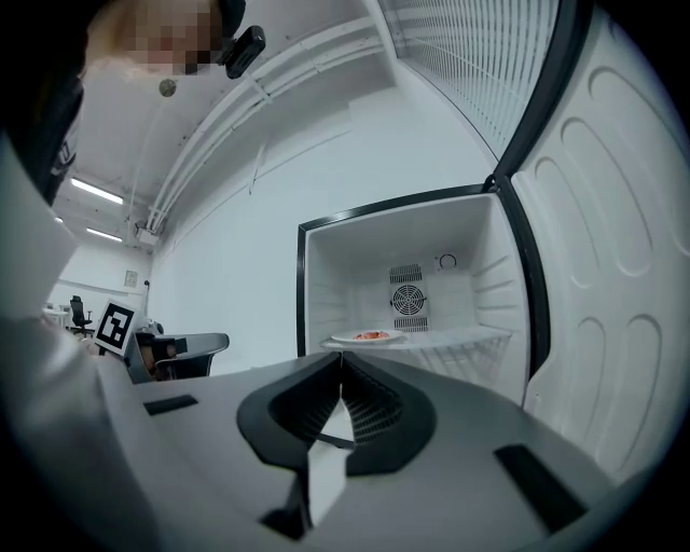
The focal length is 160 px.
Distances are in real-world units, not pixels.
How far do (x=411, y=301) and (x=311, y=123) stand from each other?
163.3cm

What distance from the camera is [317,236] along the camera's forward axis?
13.66 inches

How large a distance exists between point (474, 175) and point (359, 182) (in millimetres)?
517

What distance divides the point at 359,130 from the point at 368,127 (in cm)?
5.8

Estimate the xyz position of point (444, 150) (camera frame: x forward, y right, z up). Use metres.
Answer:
(0.573, 0.464, 0.573)

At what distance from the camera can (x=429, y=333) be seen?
1.177 ft

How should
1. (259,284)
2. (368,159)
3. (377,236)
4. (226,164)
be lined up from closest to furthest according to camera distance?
(377,236), (368,159), (259,284), (226,164)

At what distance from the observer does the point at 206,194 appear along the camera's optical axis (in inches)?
73.23

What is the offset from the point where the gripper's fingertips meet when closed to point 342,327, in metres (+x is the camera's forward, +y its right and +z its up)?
(0.323, 0.002, -0.090)

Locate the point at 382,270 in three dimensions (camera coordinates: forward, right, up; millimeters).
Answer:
(477, 113, 13)

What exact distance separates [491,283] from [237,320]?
1.256m

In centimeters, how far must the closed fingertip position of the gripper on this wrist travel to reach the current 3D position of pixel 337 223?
26.1

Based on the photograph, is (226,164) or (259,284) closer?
(259,284)

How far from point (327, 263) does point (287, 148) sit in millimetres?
1378

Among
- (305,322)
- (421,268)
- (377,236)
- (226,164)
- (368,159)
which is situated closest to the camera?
(305,322)

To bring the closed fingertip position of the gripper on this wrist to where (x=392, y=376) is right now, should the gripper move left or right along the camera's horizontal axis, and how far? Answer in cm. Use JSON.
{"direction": "right", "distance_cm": 3.1}

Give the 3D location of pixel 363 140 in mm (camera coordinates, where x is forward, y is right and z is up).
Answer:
(801, 116, 790)

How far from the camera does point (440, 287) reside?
403 mm

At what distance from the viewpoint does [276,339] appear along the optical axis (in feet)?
2.570

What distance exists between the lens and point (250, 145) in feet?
5.227

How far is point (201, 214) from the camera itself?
1.750 meters

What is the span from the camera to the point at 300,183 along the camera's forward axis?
3.095ft

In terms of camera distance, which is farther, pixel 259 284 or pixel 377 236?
pixel 259 284

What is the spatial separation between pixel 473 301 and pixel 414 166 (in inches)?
24.94

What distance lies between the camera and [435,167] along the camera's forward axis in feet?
1.938

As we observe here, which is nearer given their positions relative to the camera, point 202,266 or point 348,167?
point 348,167

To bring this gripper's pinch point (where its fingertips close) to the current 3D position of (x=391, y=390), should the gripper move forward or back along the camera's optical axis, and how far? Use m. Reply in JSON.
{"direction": "back", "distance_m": 0.044}
